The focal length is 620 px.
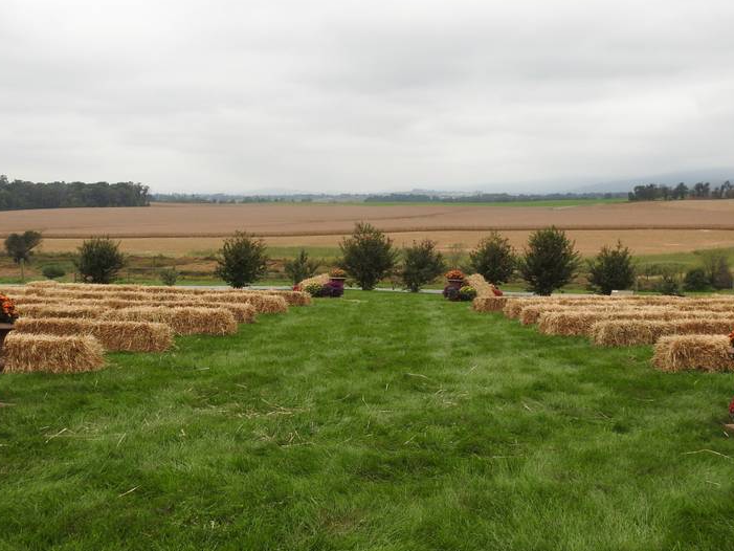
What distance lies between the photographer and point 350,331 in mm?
17174

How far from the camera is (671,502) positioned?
591cm

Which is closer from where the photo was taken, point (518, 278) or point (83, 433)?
point (83, 433)

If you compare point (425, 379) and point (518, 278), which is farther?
point (518, 278)

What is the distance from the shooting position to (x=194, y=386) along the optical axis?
1056 cm

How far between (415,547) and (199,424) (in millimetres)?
4035

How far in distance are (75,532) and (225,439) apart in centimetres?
246

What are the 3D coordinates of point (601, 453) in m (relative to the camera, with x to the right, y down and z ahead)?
(2.72, 2.06, 7.24)

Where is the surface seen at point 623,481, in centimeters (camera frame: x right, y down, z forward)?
(265, 212, 644)

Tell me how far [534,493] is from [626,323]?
410 inches

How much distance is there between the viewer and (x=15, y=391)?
10.0 meters

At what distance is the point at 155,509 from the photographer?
577 centimetres

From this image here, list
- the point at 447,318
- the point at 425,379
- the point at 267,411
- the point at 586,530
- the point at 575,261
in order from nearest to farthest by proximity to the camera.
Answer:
the point at 586,530, the point at 267,411, the point at 425,379, the point at 447,318, the point at 575,261

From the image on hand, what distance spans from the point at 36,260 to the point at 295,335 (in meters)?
57.8

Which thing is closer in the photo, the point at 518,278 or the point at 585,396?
the point at 585,396

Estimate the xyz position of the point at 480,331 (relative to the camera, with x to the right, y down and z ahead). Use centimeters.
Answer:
(325, 161, 1787)

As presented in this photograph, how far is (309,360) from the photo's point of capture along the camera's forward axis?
504 inches

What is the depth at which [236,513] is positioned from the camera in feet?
18.7

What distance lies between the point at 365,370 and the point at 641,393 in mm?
4825

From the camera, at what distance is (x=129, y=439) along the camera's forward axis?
7615 mm

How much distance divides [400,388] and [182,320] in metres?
8.45

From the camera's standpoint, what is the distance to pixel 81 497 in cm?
596

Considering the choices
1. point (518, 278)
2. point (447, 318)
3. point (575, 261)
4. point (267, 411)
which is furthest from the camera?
point (518, 278)
